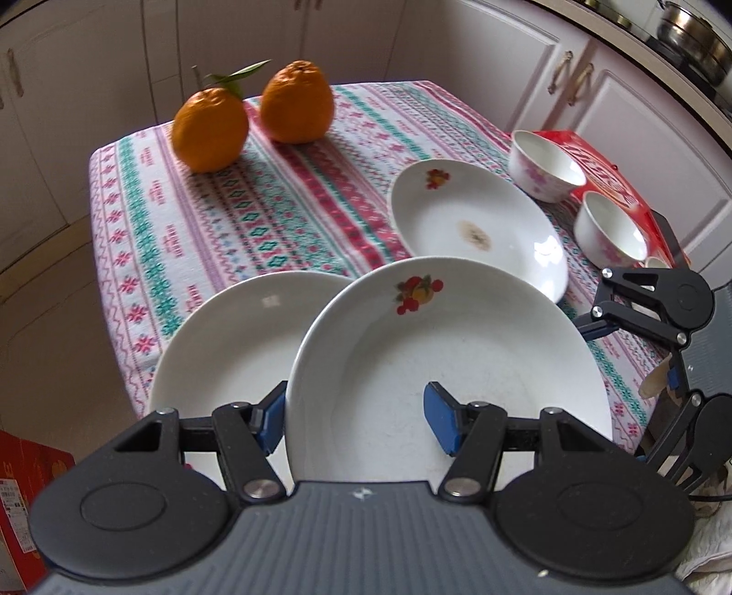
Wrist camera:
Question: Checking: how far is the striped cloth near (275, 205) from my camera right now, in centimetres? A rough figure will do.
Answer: Depth: 28 cm.

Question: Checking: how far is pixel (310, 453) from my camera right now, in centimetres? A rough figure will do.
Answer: Depth: 13 cm.

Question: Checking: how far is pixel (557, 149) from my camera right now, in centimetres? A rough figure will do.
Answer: Depth: 38 cm.

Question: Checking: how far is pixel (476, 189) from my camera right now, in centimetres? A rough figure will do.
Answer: Depth: 33 cm.

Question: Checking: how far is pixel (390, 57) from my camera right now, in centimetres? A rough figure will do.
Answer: Depth: 102 cm.

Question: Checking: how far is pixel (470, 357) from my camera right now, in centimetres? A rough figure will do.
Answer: Depth: 18 cm.

